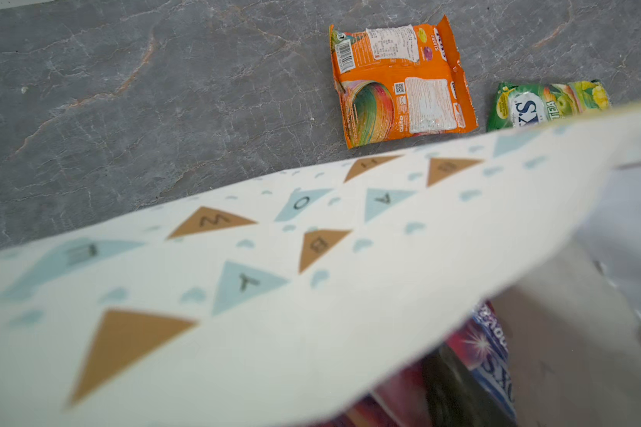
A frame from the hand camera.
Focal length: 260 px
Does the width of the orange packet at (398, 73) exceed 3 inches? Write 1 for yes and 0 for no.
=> 1
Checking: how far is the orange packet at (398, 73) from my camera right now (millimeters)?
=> ~286 millimeters
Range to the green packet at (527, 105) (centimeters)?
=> ~30.1 centimeters
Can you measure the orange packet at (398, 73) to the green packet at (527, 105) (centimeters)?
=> ~15.6 centimeters
